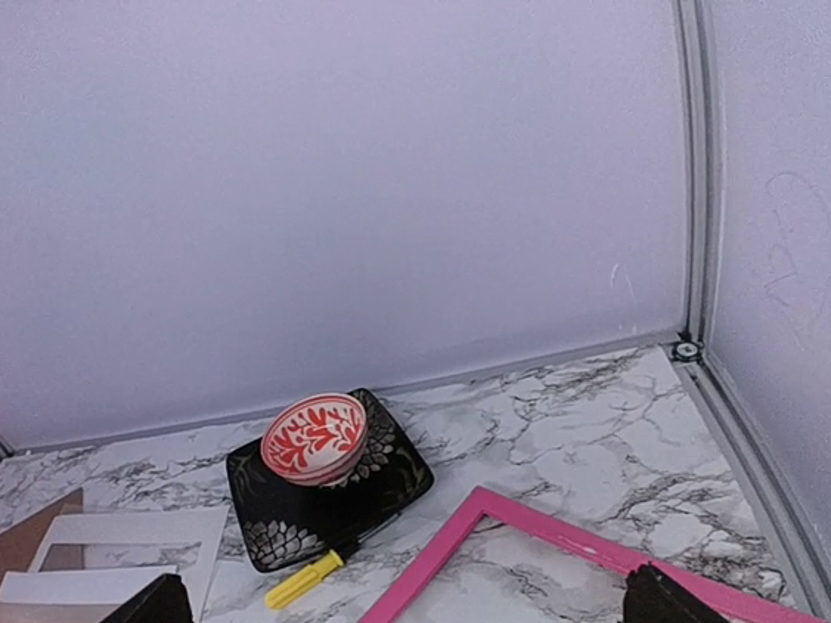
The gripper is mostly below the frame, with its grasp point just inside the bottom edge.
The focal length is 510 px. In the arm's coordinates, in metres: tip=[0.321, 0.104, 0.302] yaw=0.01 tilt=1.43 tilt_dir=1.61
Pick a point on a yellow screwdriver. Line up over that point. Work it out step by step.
Yellow screwdriver: pixel (307, 579)
Where the gripper would land: below the image
Gap right in the image ≈ -0.159 m
Gap up in the image ≈ 0.185 m
Image right, in the arm's axes = (cos(yaw), sin(yaw)) = (cos(0.01), sin(0.01)) = (1.000, 0.010)
Image up, in the arm's axes = (-sin(yaw), cos(yaw)) = (-0.010, 1.000)
Move = gap right × image right + gap up × image up = -0.159 × (1.000, 0.010) + 0.185 × (-0.010, 1.000) = (-0.161, 0.183) m
Goal = tip + move = (0.321, 0.104) + (-0.161, 0.183) = (0.160, 0.287) m
Distance to move = √((-0.161)² + 0.183²) = 0.244 m
Already lined up (within 0.02 m)? 0.244 ≥ 0.02, so no
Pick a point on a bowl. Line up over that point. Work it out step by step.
Bowl: pixel (316, 439)
Where the gripper would land: below the image
Gap right in the image ≈ -0.151 m
Gap up in the image ≈ 0.326 m
Image right, in the arm's axes = (cos(yaw), sin(yaw)) = (cos(0.01), sin(0.01)) = (1.000, 0.010)
Image up, in the arm's axes = (-sin(yaw), cos(yaw)) = (-0.010, 1.000)
Move = gap right × image right + gap up × image up = -0.151 × (1.000, 0.010) + 0.326 × (-0.010, 1.000) = (-0.154, 0.324) m
Goal = tip + move = (0.321, 0.104) + (-0.154, 0.324) = (0.167, 0.428) m
Distance to move = √((-0.154)² + 0.324²) = 0.359 m
Already lined up (within 0.02 m)? 0.359 ≥ 0.02, so no
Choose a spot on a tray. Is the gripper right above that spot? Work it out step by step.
Tray: pixel (400, 473)
Where the gripper would land: below the image
Gap right in the image ≈ -0.071 m
Gap up in the image ≈ 0.293 m
Image right, in the arm's axes = (cos(yaw), sin(yaw)) = (cos(0.01), sin(0.01)) = (1.000, 0.010)
Image up, in the arm's axes = (-sin(yaw), cos(yaw)) = (-0.010, 1.000)
Move = gap right × image right + gap up × image up = -0.071 × (1.000, 0.010) + 0.293 × (-0.010, 1.000) = (-0.074, 0.292) m
Goal = tip + move = (0.321, 0.104) + (-0.074, 0.292) = (0.247, 0.396) m
Distance to move = √((-0.074)² + 0.292²) = 0.301 m
Lined up (within 0.02 m)? 0.301 ≥ 0.02, so no
